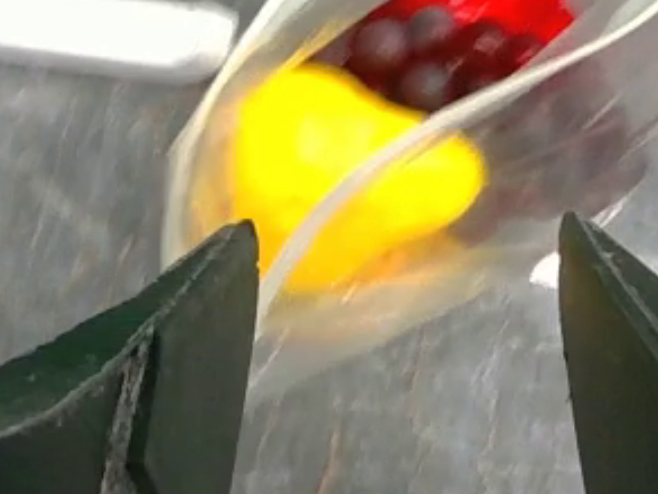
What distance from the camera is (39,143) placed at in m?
0.412

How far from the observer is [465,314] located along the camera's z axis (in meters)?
0.397

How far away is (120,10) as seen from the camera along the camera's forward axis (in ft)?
1.323

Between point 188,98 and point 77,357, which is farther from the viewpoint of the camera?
point 188,98

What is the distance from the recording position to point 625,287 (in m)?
0.116

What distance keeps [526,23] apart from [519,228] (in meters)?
0.115

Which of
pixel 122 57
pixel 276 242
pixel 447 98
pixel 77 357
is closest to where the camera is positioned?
pixel 77 357

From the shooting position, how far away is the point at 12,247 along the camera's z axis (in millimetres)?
402

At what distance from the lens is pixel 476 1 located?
30.9 centimetres

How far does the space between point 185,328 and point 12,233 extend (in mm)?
320

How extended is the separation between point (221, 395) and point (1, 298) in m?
0.298

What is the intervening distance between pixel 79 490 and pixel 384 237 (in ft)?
0.703

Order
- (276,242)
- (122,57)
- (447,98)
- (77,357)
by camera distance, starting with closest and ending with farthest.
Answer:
(77,357), (276,242), (447,98), (122,57)

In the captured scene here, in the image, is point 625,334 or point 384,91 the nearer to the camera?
point 625,334

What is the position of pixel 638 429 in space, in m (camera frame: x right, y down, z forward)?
(0.034, 0.020, 0.097)

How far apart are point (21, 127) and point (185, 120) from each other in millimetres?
74

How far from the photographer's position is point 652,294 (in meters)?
0.115

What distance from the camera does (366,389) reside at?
391mm

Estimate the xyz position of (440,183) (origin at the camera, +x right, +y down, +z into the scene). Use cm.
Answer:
(3.6, -2.0, 28.0)

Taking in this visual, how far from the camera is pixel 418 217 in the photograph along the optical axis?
0.283m

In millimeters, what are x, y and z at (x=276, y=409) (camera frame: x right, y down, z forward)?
(-21, 67, 389)
